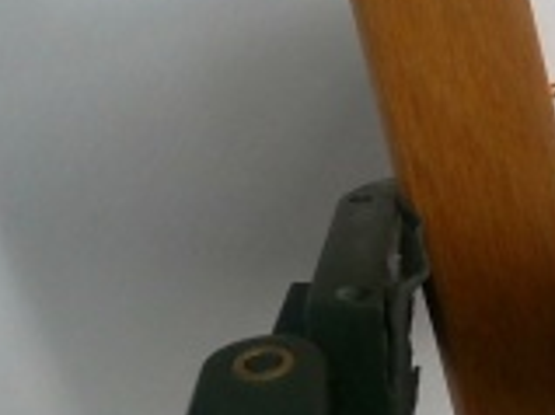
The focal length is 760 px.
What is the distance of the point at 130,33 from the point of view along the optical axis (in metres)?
0.226

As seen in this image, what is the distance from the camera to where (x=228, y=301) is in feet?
0.718

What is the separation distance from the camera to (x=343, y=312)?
75 mm

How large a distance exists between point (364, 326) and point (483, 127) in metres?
0.032

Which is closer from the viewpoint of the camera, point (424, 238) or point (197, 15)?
point (424, 238)

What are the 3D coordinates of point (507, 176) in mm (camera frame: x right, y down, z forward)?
(29, -4, 92)

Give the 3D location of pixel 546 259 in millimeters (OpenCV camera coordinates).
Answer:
(34, 7, 92)

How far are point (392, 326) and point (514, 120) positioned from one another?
0.104 ft

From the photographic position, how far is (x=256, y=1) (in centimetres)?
24.1

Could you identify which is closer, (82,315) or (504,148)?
(504,148)

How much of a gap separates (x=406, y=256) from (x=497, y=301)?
0.046 feet

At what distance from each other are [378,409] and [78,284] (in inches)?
5.73

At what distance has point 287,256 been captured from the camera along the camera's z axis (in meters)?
0.227

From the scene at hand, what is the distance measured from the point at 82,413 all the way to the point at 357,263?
13.9 cm

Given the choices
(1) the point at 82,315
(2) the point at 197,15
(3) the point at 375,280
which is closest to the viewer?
(3) the point at 375,280

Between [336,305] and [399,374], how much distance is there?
0.012 m

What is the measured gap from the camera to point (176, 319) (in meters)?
0.214

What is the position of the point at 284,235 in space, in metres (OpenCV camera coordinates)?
(0.003, 0.008, 0.228)

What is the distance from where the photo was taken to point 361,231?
0.297 feet

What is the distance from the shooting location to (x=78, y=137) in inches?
8.51

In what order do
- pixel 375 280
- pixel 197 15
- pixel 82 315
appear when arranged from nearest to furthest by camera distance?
pixel 375 280
pixel 82 315
pixel 197 15

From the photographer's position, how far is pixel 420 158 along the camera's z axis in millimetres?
94
